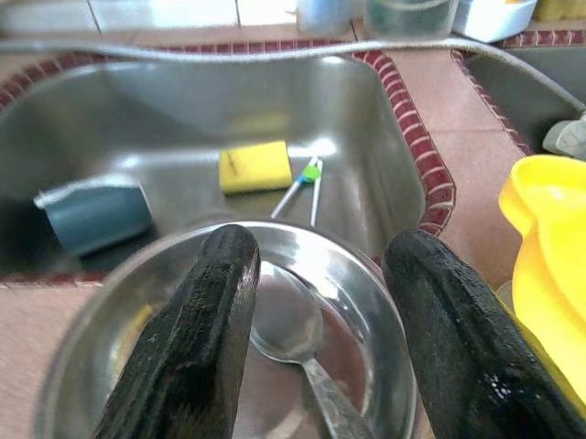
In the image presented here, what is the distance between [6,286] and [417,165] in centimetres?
28.0

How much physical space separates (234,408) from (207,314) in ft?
0.082

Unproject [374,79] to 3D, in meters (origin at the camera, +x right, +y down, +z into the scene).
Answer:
(0.087, -0.152, 0.401)

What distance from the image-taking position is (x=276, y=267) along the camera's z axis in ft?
0.640

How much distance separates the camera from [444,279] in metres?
0.075

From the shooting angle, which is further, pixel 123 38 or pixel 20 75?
pixel 123 38

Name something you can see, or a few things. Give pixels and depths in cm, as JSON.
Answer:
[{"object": "spoon", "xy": [291, 334], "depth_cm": 17.5}]

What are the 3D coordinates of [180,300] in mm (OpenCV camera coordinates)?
(-21, 15, 69)

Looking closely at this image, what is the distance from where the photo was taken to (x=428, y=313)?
7.7 centimetres

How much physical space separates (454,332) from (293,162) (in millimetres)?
463

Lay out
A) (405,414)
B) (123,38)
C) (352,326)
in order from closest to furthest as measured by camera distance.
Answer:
(405,414), (352,326), (123,38)

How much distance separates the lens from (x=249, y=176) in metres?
0.476

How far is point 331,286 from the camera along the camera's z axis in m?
0.187

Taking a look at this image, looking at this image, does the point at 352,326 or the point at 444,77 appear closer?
the point at 352,326

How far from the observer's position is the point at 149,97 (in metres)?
0.471

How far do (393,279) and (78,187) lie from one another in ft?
1.281

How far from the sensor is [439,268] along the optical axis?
0.260 ft

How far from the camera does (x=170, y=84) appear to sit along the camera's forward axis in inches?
18.06
